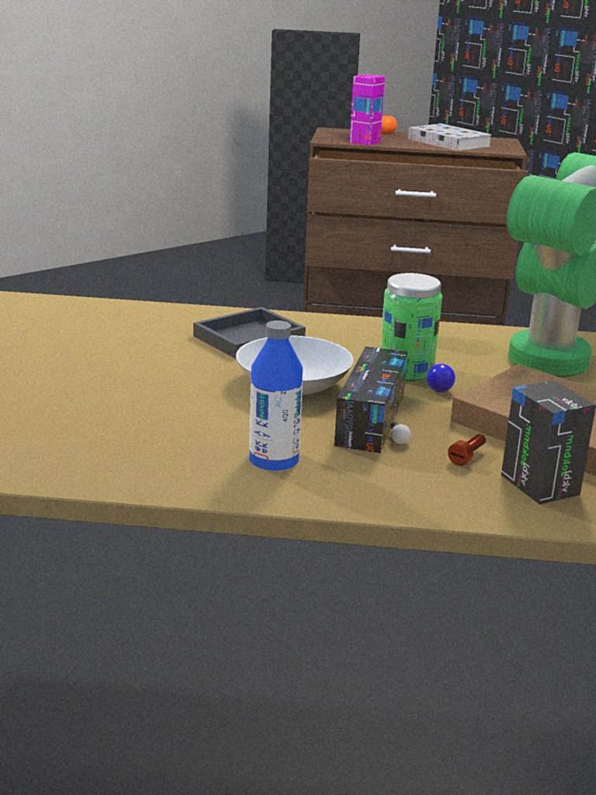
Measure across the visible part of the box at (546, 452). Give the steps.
True span ≈ 15.2 cm
Edge pixels: (539, 504), (556, 382)
Span in the image = √((556 - 539)² + (504 - 382)²) = 123 px
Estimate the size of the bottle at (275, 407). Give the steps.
True span ≈ 18.9 cm
Edge pixels: (273, 470), (279, 321)
Span in the image = √((279 - 273)² + (470 - 321)²) = 149 px
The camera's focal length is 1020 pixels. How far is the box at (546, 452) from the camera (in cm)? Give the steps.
Depth = focal length × true span / span in the image = 1020 × 15.2 / 123 = 126.0 cm
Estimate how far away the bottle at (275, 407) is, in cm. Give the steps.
Depth = focal length × true span / span in the image = 1020 × 18.9 / 149 = 129.4 cm
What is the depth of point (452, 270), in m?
2.977
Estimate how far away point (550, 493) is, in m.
1.227
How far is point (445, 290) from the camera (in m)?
3.163
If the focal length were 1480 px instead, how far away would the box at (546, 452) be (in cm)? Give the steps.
Depth = focal length × true span / span in the image = 1480 × 15.2 / 123 = 182.9 cm
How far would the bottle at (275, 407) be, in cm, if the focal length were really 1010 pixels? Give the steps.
Depth = focal length × true span / span in the image = 1010 × 18.9 / 149 = 128.1 cm
